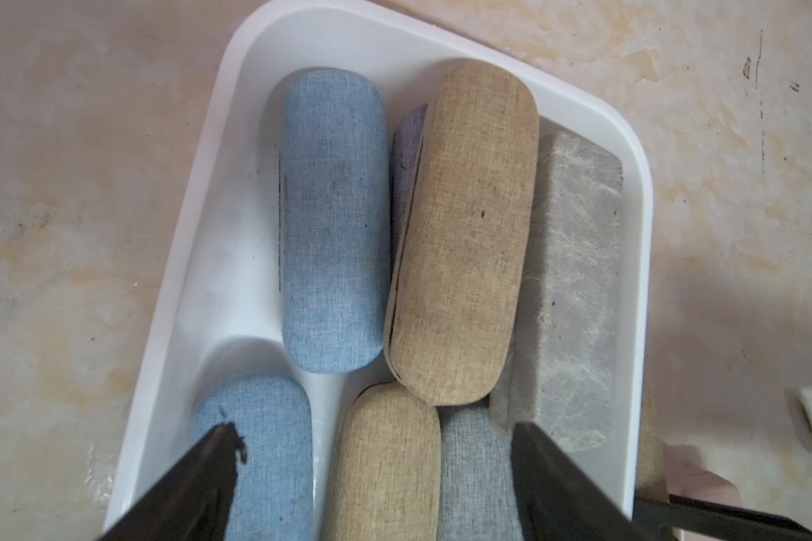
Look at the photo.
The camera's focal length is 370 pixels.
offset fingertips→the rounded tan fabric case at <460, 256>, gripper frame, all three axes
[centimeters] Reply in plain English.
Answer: 4.2 centimeters to the right, 0.1 centimeters up and 8.8 centimeters forward, relative to the hand.
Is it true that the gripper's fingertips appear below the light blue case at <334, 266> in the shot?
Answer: Yes.
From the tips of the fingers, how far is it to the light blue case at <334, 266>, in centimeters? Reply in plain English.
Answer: Around 10.8 centimeters, I'd say.
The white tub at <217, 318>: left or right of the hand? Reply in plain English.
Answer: That's left.
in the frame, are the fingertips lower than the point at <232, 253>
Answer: Yes.
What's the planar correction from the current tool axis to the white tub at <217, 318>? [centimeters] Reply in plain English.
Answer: Aligning the claw with the white tub at <217, 318> in the gripper frame takes 8.6 centimeters to the left and 4.6 centimeters down.
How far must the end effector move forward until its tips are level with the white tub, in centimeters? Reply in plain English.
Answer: Close to 10.4 centimeters.
